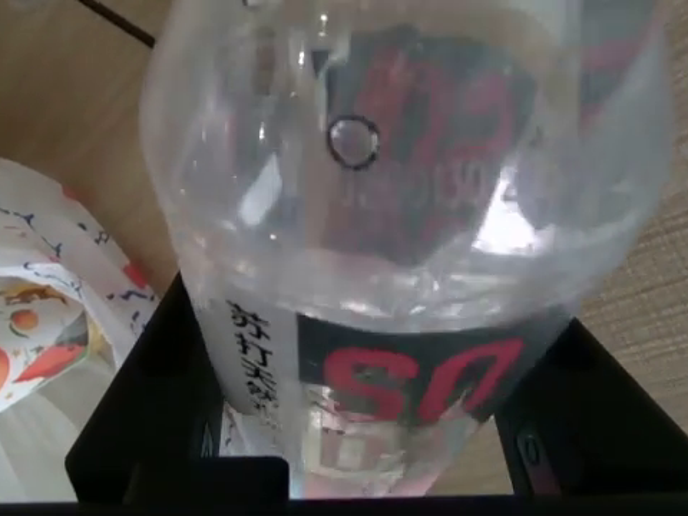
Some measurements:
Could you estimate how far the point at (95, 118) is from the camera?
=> 11.4 in
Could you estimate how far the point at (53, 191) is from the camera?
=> 10.7 in
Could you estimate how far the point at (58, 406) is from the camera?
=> 13.5 in
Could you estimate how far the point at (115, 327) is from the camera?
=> 9.2 in
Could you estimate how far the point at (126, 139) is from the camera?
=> 11.2 in
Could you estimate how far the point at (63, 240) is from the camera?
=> 9.8 in
